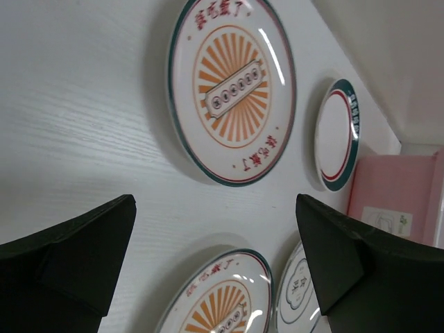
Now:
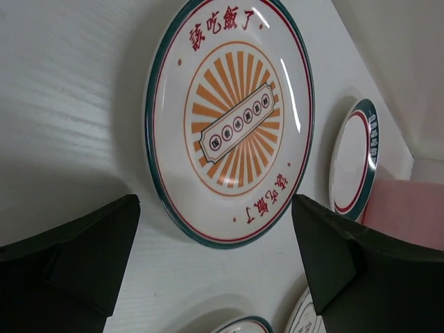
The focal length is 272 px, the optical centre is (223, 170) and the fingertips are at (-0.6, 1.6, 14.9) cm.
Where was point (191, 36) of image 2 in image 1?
[196, 19]
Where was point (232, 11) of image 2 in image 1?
[225, 1]
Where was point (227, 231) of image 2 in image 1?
[228, 173]
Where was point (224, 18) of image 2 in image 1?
[220, 6]
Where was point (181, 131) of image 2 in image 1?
[191, 90]
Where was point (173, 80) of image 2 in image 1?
[184, 51]
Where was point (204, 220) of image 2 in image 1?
[211, 162]
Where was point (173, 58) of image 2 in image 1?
[184, 34]
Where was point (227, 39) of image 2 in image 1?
[222, 23]
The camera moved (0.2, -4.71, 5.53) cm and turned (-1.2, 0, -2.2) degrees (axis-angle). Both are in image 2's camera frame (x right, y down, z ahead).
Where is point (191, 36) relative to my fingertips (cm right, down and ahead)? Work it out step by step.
Same point in image 1: (196, 19)
Lens distortion: small
Corrected for the turn = (196, 19) rotated by (1.2, 0, 2.2) degrees = (202, 11)
Parallax in y = 11 - 36 = -25 px
Pixels from centre = 11 - 170 = -159 px
Depth = (focal length * move down - pixels from centre * move ahead) / parallax = (272 * (-4.71) - (-159) * 5.53) / (-25) = (-1281.12 - (-879.27)) / (-25) = -401.85 / (-25) = 16.1 cm
Right of the camera = (x - centre x) * depth / focal length = (191 - 223) * 16.1 / 272 = -1.9 cm
Down from the camera = (y - centre y) * depth / focal length = (36 - 170) * 16.1 / 272 = -7.9 cm
Offset = (right, down, depth) - fingertips = (-1.9, -7.9, 16.1) - (-0.6, 1.6, 14.9) = (-1.3, -9.5, 1.2) cm
If I closed now, would that point be between the fingertips? no
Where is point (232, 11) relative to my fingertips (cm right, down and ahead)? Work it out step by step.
Same point in image 1: (225, 1)
Lens distortion: small
Corrected for the turn = (225, 1) rotated by (1.2, 0, 2.2) degrees = (232, -7)
Parallax in y = -7 - 11 = -18 px
Pixels from centre = -7 - 170 = -177 px
Depth = (focal length * move down - pixels from centre * move ahead) / parallax = (272 * (-4.71) - (-177) * 5.53) / (-18) = (-1281.12 - (-978.81)) / (-18) = -302.31 / (-18) = 16.8 cm
Right of the camera = (x - centre x) * depth / focal length = (232 - 223) * 16.8 / 272 = 0.6 cm
Down from the camera = (y - centre y) * depth / focal length = (11 - 170) * 16.8 / 272 = -9.8 cm
Offset = (right, down, depth) - fingertips = (0.6, -9.8, 16.8) - (-0.6, 1.6, 14.9) = (1.2, -11.4, 1.9) cm
If I closed now, would that point be between the fingertips? no
